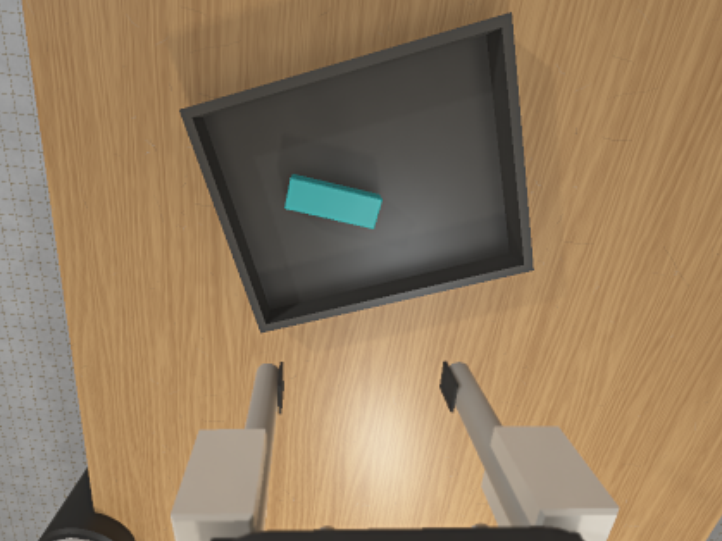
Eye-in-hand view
[request] Looking from the camera, how much further away is the spot at pixel (9, 93) than the block near (333, 200)?
[reply] 18.9 inches
[request] Looking from the camera, how much further away is the spot at pixel (600, 417) than the spot at pixel (572, 219)?
[reply] 2.8 inches
[request] What is the depth value of the tray near (386, 147)?
[reply] 10.1 inches
[request] Which one is more distant from the lens: the spot at pixel (276, 243) or the spot at pixel (266, 19)?
[reply] The spot at pixel (276, 243)
[request] Estimate, in the real 3D scene, the distance from the block near (333, 200) to the tray near (386, 147).
[reply] 2.0 inches
[request] How far apart, point to point, are the spot at pixel (9, 93) and the spot at pixel (572, 219)?
[reply] 40.7 inches
[request] What distance is the spot at pixel (145, 66) from the camera at?
[reply] 8.9 inches
[request] Estimate the camera's range to the spot at pixel (136, 88).
[reply] 9.1 inches
